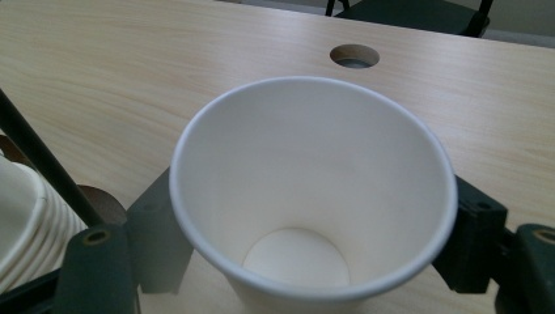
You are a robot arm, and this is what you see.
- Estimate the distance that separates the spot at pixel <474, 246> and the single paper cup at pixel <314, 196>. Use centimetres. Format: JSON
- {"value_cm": 6.0}
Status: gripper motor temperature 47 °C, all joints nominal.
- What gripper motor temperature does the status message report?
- The status message reports a gripper motor temperature of 47 °C.
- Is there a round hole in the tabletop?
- Yes, there is a round hole in the tabletop.
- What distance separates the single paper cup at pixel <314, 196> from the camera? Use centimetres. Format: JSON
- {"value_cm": 11.8}
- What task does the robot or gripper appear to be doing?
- It appears to be handling a white cup between its jaws.
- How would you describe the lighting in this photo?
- The lighting is soft and rather dim, with no harsh glare.
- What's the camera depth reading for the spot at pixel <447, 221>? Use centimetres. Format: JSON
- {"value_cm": 6.0}
